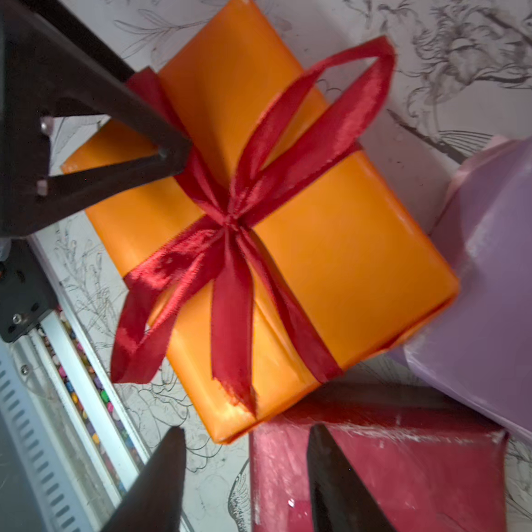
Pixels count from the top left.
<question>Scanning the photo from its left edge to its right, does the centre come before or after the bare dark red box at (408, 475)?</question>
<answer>Before</answer>
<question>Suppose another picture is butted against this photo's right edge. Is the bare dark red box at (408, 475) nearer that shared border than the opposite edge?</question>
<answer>Yes</answer>
